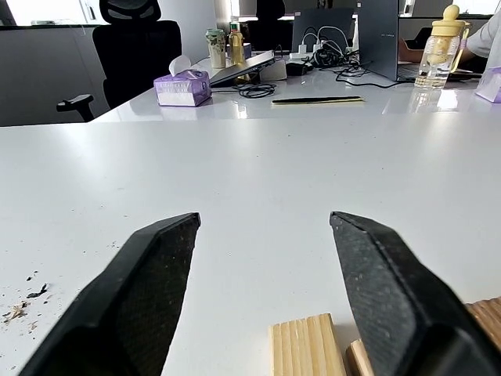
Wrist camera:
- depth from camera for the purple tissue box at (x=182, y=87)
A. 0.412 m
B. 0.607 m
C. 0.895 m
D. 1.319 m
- B
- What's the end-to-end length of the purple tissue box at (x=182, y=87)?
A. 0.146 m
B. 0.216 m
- A
